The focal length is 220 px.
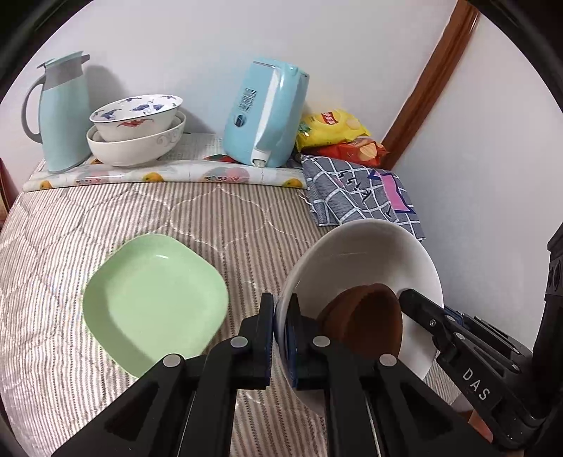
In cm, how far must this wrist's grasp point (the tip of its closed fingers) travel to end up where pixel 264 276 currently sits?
14.5

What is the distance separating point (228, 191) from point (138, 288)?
211mm

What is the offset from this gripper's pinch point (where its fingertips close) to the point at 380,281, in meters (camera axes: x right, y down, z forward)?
(0.076, -0.008, 0.015)

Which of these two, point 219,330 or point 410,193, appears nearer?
point 219,330

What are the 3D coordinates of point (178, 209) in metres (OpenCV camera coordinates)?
(-0.146, -0.052, 0.292)

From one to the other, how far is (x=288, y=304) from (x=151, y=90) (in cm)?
49.4

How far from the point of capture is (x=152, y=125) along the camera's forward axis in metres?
0.253

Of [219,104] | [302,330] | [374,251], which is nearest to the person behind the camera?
[302,330]

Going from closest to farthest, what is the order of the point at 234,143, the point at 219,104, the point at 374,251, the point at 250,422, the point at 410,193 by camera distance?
the point at 374,251 → the point at 250,422 → the point at 234,143 → the point at 219,104 → the point at 410,193

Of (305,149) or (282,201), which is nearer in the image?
(282,201)

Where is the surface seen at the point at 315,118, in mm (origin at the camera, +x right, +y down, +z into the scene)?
(85, -287, 430)

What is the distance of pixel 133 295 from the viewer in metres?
0.193

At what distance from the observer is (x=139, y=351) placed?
0.161 metres

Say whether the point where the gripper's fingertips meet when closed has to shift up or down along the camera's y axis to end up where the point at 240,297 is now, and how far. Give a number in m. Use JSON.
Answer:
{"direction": "down", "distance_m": 0.028}

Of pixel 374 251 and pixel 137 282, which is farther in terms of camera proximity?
pixel 137 282

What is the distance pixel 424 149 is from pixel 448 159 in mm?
90

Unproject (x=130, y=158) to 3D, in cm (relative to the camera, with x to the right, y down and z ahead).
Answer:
(-22.8, -13.3, 25.7)

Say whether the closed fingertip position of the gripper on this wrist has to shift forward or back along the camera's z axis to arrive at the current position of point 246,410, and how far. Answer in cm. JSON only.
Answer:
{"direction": "forward", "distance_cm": 4.2}

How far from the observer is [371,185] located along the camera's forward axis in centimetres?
39.4

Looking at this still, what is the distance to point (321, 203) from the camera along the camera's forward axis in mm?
353

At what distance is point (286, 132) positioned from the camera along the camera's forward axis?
1.147ft

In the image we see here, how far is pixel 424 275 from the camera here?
12.7 cm

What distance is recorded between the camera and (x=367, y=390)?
0.207ft

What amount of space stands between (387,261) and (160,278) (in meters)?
0.224

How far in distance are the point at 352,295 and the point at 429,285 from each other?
0.072 meters

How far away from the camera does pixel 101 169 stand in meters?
0.261

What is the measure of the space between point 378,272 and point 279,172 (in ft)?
0.899
